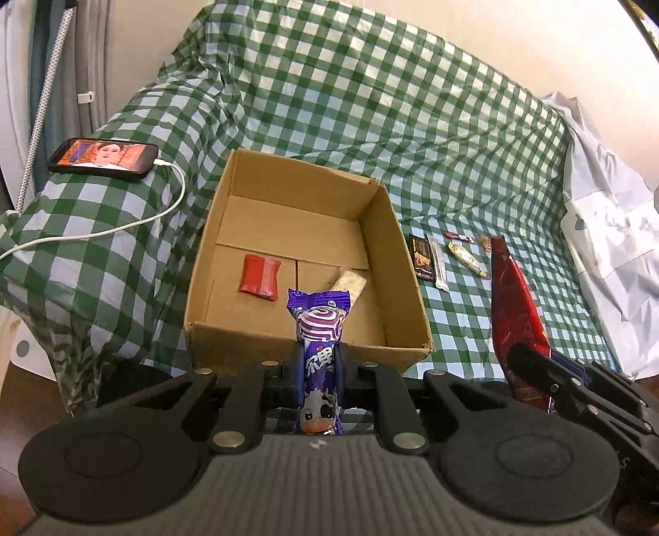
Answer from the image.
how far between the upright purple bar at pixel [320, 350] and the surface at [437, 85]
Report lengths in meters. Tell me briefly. ~0.811 metres
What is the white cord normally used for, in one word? Charging
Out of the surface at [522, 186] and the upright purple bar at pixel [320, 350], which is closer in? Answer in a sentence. The upright purple bar at pixel [320, 350] is nearer.
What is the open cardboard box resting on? The cardboard box is resting on a green and white checked cloth.
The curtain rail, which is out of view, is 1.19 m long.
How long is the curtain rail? 1.19 m
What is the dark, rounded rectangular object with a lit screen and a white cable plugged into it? It is a smartphone.
